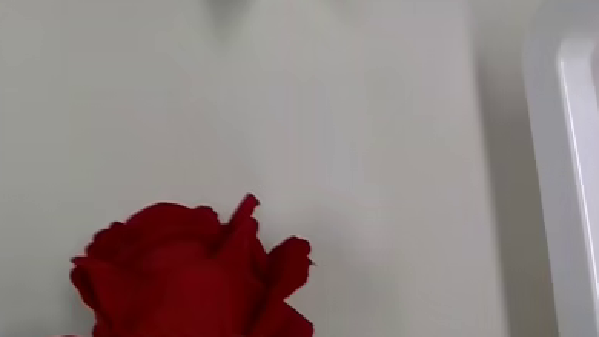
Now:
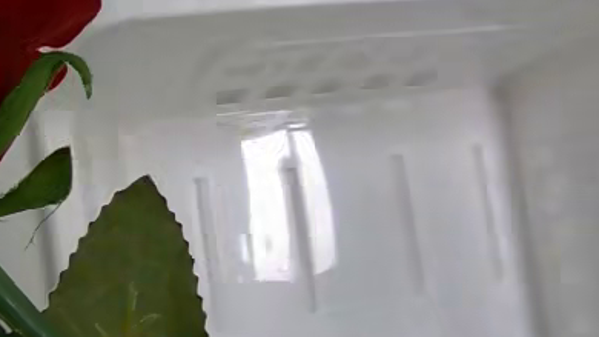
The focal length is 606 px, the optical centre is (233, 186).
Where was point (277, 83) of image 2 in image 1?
out of view
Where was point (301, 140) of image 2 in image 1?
out of view
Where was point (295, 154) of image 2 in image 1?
out of view
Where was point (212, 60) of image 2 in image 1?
out of view
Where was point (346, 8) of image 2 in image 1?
out of view
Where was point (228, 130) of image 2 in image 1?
out of view
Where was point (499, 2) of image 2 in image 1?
out of view
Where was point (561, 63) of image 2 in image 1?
out of view
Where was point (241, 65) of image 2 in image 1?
out of view
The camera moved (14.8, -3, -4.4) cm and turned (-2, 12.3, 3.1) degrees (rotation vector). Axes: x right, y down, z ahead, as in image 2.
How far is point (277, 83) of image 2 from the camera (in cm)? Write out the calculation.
In image 1: out of view, so can't triangulate
Depth ≈ 28.3 cm
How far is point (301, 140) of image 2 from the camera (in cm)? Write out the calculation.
In image 1: out of view, so can't triangulate
Depth ≈ 31.7 cm
